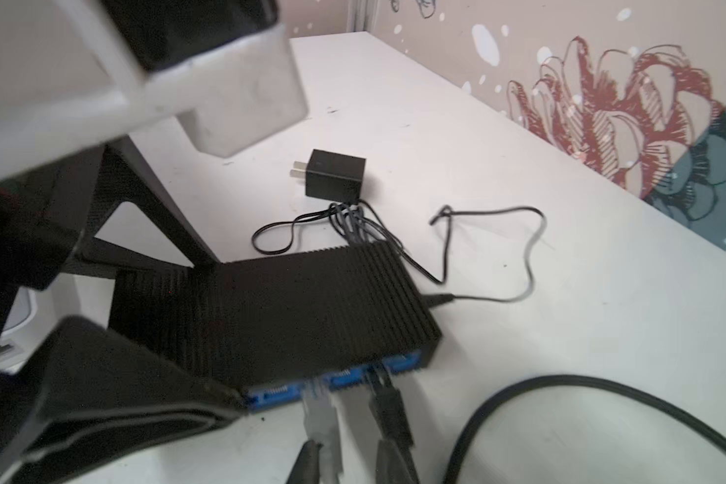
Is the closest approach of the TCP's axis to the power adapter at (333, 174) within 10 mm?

No.

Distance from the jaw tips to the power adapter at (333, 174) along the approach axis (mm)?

Approximately 217 mm.

